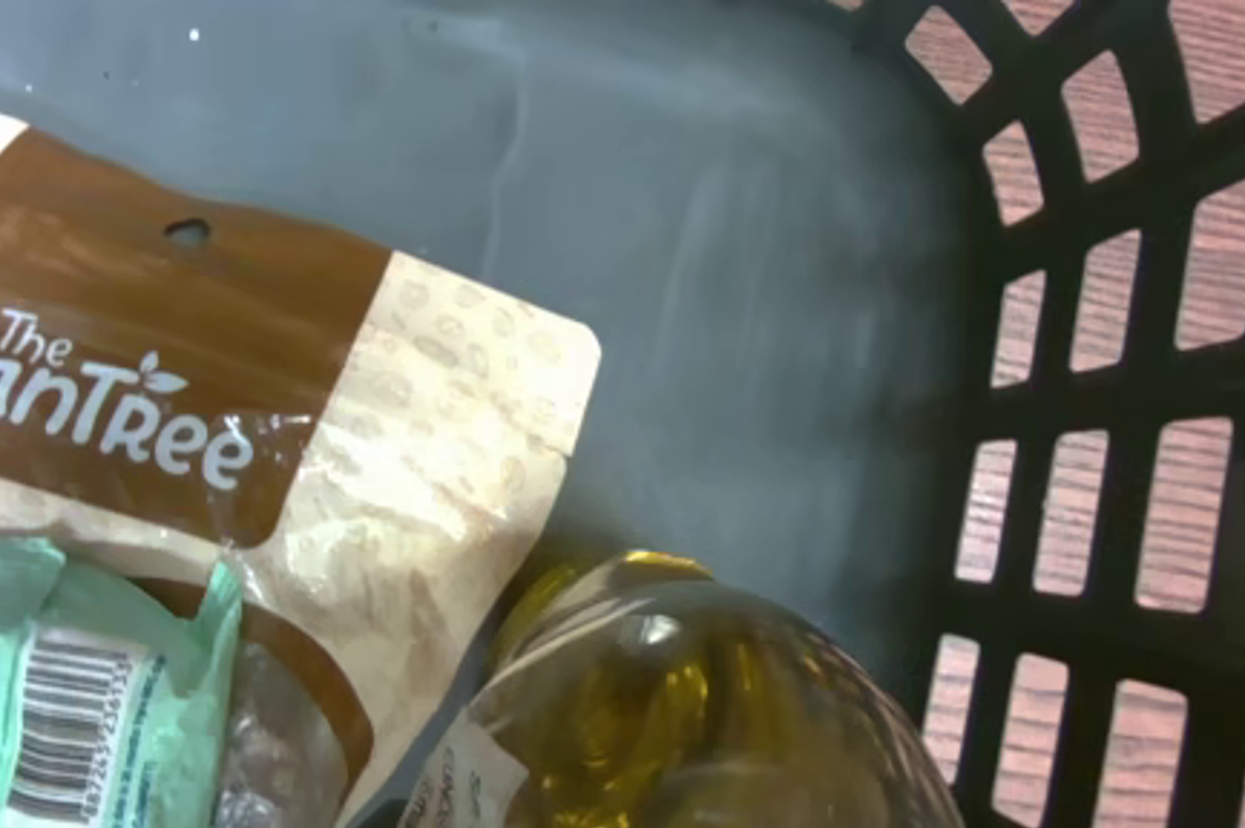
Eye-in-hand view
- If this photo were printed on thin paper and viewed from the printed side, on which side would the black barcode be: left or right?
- left
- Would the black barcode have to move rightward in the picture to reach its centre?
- yes
